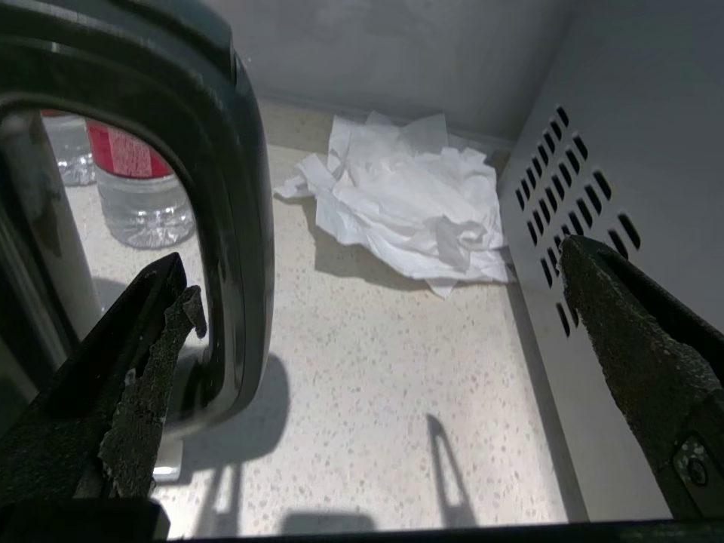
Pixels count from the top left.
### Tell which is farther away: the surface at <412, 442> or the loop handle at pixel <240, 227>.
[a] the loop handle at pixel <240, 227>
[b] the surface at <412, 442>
b

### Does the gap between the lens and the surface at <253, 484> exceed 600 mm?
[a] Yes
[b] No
b

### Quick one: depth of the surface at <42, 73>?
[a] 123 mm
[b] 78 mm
b

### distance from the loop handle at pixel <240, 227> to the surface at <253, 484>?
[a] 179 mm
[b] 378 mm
a

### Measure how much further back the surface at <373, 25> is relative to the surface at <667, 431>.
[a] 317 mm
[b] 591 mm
a

